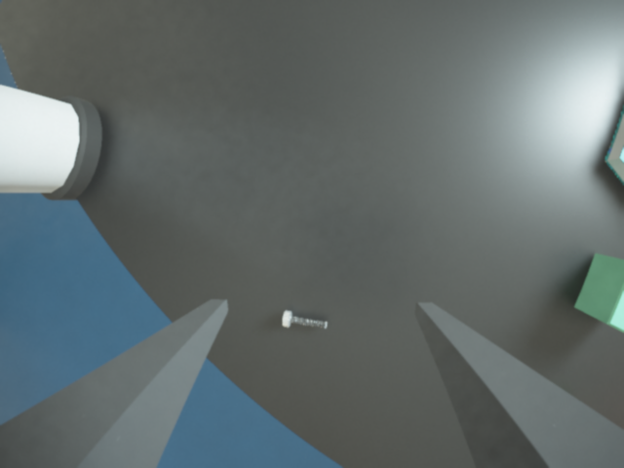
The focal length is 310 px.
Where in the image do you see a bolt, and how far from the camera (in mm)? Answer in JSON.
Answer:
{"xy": [300, 321], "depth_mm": 176}

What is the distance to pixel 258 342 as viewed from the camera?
0.189m

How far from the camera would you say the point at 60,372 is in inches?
48.19

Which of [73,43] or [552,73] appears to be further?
[73,43]

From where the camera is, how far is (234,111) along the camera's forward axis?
7.05 inches

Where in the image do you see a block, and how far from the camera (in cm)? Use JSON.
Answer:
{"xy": [604, 292], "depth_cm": 12.6}

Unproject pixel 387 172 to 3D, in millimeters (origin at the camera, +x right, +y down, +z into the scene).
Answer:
(43, -35, 168)

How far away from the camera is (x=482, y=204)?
160 millimetres

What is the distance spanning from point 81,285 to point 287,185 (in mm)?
1419

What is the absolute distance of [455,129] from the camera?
0.159 m

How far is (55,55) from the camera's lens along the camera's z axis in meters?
0.207

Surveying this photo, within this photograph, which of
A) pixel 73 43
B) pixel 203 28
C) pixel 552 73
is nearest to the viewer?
pixel 552 73

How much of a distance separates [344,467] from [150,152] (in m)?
0.273

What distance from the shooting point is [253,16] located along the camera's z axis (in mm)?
172

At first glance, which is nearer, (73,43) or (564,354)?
(564,354)

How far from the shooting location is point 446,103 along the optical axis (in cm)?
15.8

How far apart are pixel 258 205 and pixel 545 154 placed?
0.183 meters

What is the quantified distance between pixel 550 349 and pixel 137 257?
0.300 metres

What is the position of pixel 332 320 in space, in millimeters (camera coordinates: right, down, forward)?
(13, 52, 179)
